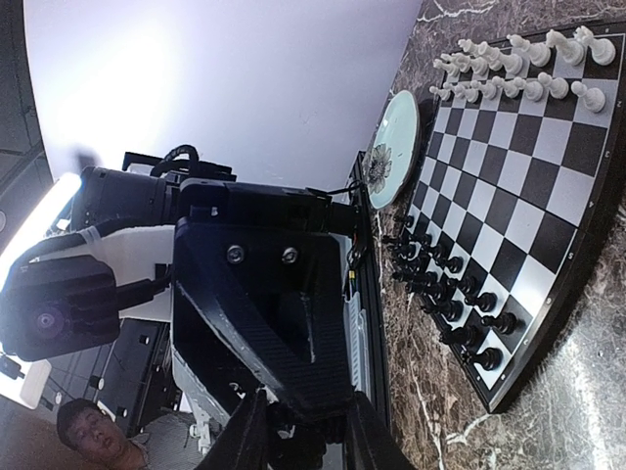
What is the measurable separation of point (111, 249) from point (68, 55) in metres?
0.830

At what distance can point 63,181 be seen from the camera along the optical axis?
755 mm

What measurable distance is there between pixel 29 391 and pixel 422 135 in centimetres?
80.3

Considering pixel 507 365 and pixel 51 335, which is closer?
pixel 51 335

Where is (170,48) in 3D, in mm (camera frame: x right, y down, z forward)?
(-295, -414, 624)

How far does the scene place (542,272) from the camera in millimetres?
180

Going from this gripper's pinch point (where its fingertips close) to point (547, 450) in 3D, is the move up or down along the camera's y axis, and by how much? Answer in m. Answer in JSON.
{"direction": "down", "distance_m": 0.084}

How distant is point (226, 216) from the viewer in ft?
0.469

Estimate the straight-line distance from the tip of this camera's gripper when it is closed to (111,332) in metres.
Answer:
0.089

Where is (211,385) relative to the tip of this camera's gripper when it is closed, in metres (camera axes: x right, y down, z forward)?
(-0.037, 0.007, 0.026)

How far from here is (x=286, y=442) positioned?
3.74 inches

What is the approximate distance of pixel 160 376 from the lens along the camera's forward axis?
5488 millimetres

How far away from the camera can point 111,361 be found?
435.2cm

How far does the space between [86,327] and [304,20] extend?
2.201ft

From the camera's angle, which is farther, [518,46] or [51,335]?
[518,46]

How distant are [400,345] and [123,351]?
5.547m

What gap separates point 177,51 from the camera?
0.630 meters

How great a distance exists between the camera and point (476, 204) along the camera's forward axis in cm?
26.9

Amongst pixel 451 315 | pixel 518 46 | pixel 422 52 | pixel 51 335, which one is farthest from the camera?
pixel 422 52

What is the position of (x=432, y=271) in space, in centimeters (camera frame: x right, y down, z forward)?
(13.2, 3.7, 32.5)

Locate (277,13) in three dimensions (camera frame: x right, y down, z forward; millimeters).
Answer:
(-54, -449, 575)

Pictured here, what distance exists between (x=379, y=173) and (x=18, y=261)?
1.808 feet

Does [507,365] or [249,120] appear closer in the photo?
[507,365]

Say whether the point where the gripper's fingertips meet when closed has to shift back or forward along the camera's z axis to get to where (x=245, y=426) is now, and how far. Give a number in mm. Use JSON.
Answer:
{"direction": "back", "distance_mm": 21}

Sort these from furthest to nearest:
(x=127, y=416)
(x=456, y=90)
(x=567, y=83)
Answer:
(x=127, y=416)
(x=456, y=90)
(x=567, y=83)

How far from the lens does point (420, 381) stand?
0.327 metres

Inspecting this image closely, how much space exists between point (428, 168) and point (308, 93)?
16.62 inches
